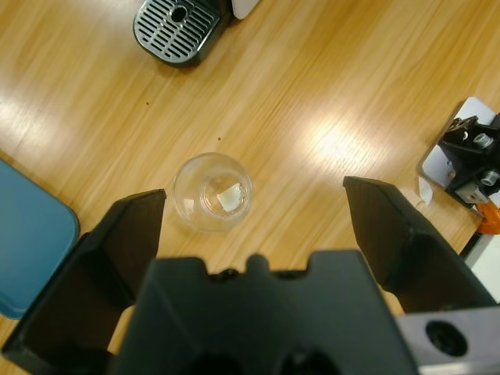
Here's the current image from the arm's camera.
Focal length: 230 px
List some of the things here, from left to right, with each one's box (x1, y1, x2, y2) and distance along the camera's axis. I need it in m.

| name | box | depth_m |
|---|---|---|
| blue plastic tray | [0, 160, 80, 319] | 0.292 |
| black coffee machine | [134, 0, 259, 66] | 0.255 |
| clear glass cup | [172, 153, 253, 231] | 0.286 |

